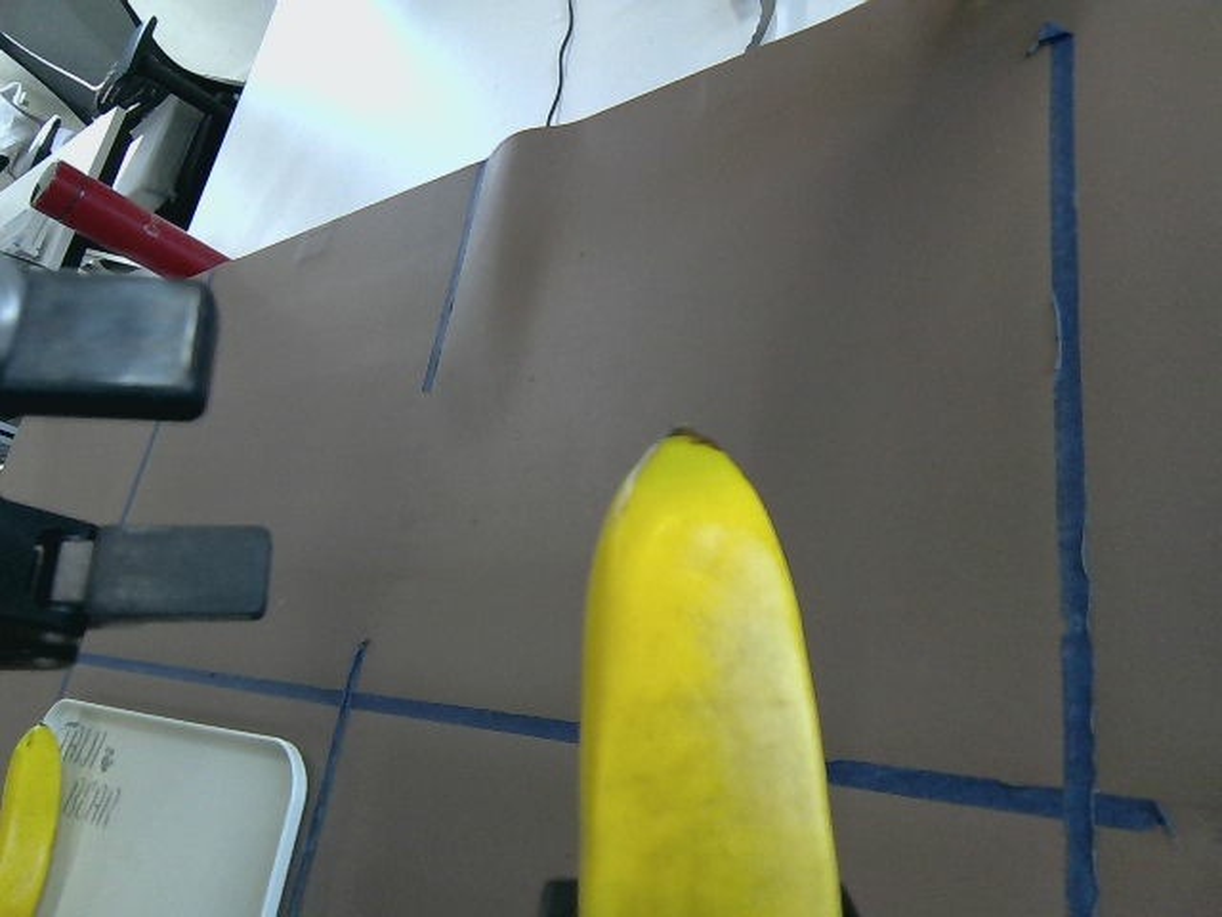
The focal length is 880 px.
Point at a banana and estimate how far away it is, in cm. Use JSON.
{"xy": [707, 822], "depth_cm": 9.9}
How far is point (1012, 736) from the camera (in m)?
0.311
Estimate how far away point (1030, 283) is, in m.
0.369
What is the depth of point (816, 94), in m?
0.483
